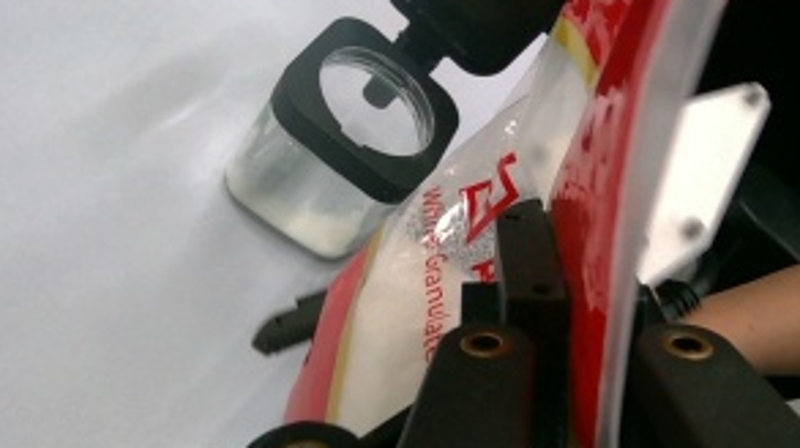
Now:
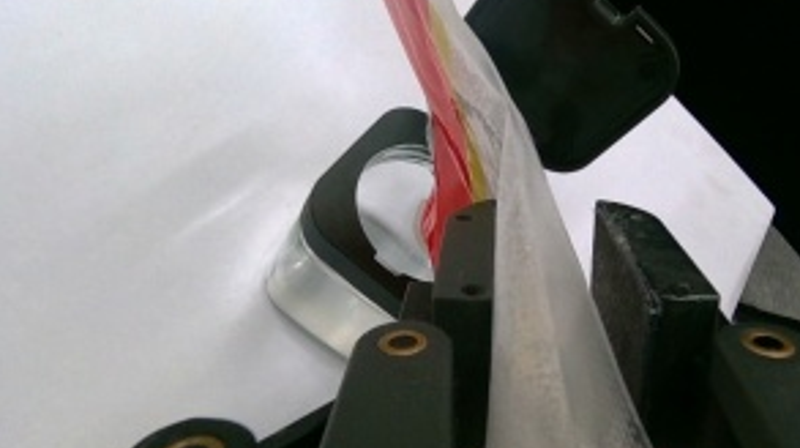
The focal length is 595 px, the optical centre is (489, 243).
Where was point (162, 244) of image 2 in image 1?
[125, 145]
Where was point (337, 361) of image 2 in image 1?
[293, 252]
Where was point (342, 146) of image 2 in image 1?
[279, 71]
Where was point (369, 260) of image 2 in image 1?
[336, 134]
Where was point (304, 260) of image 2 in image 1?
[264, 155]
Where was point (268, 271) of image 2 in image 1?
[227, 171]
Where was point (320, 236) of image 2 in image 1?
[294, 112]
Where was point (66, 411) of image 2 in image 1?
[54, 284]
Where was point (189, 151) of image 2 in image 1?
[140, 66]
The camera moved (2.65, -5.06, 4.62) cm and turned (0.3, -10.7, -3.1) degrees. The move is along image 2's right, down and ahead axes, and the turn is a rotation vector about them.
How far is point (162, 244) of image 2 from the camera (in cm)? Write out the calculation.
Same point in image 1: (125, 145)
Lens distortion: small
With the camera's turn undone = (125, 145) rotated by (-0.3, 10.7, 3.1) degrees = (269, 142)
Shift in x = 269 − 162 = 107 px
Pixels from centre = 269 − 489 = -220 px
Depth = (focal length × move right − pixels from centre × move ahead) / shift = (595 × 2.65 − (-220) × 4.62) / 107 = (1576.75 − (-1016.4)) / 107 = 2593.15 / 107 = 24.2 cm
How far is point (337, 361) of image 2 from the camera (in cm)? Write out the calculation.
Same point in image 1: (293, 252)
Lens distortion: small
With the camera's turn undone = (293, 252) rotated by (-0.3, 10.7, 3.1) degrees = (410, 247)
Shift in y = 247 − 361 = -114 px
Pixels from centre = 247 − 243 = 4 px
Depth = (focal length × move down − pixels from centre × move ahead) / shift = (595 × (-5.06) − 4 × 4.62) / (-114) = (-3010.7 − 18.48) / (-114) = -3029.18 / (-114) = 26.6 cm
